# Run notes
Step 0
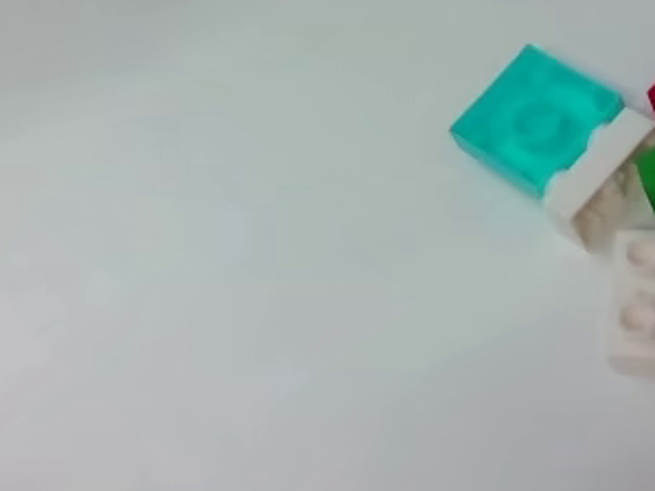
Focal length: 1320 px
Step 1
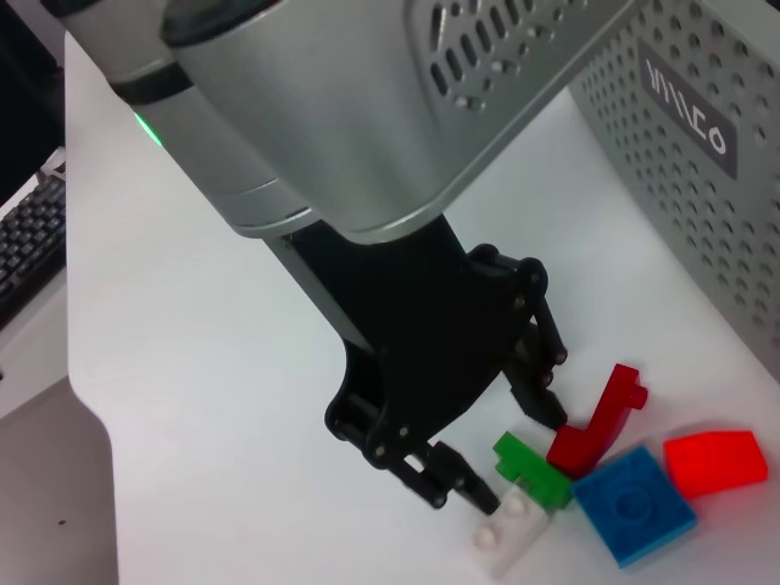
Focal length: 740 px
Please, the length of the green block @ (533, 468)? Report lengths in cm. About 3.4 centimeters
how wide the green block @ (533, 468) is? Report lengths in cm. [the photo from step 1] About 1.4 centimeters
